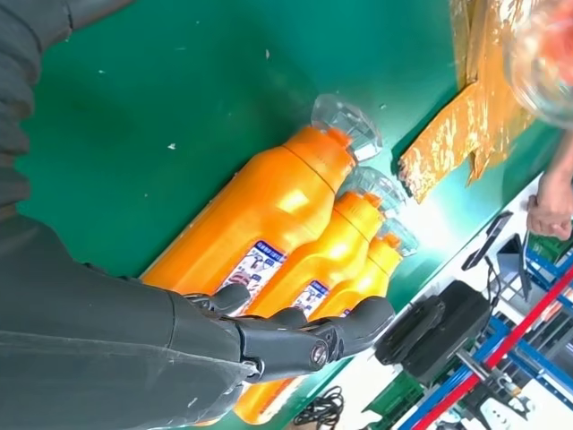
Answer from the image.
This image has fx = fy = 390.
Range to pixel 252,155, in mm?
323 millimetres.
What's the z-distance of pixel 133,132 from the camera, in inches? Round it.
10 inches.
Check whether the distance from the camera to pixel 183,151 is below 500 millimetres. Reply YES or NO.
YES.
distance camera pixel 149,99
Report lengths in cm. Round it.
24 centimetres.
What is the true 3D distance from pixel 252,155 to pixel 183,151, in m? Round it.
0.06 metres.
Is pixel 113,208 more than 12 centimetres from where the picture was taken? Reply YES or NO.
YES.
